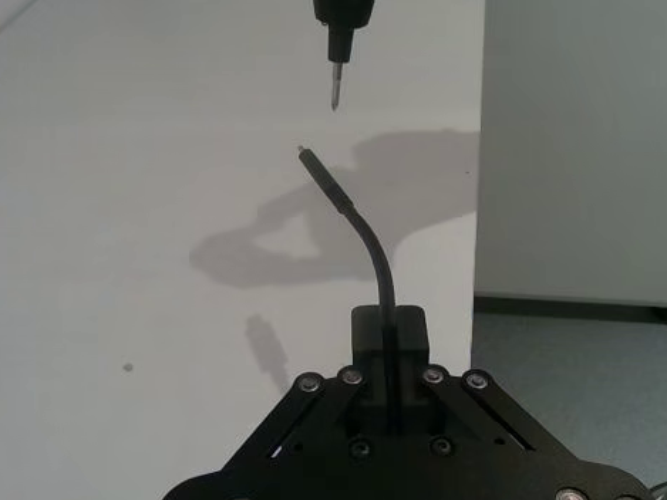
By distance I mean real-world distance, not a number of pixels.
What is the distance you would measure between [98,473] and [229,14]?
1.564ft

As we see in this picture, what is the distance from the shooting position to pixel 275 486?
0.104 metres

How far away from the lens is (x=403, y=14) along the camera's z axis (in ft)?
1.796

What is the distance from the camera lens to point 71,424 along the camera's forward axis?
0.290m

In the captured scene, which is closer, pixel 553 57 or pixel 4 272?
pixel 4 272

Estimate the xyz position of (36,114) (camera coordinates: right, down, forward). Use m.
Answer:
(-0.250, -0.114, 0.496)

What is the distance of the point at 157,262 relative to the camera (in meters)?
0.361

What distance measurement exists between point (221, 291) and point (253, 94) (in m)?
0.211

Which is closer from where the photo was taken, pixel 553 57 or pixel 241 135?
pixel 241 135

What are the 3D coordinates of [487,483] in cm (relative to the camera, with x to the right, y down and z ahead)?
(2.9, 4.4, 10.1)

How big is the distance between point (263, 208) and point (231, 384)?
13.4 cm

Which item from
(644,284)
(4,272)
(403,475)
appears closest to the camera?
(403,475)

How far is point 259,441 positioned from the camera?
0.133m

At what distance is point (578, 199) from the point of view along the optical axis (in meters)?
0.978

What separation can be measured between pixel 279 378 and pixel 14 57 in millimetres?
471

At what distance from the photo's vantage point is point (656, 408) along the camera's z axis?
104.7 cm

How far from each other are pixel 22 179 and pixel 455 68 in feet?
1.152

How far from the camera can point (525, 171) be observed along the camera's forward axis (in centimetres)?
95.6

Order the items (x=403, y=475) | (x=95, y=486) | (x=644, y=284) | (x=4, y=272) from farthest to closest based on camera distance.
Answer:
1. (x=644, y=284)
2. (x=4, y=272)
3. (x=95, y=486)
4. (x=403, y=475)

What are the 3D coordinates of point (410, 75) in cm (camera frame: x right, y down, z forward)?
(6.5, -14.5, 47.5)

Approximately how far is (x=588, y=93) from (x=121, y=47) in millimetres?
650

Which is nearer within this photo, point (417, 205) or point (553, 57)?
point (417, 205)

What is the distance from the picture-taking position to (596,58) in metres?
0.800
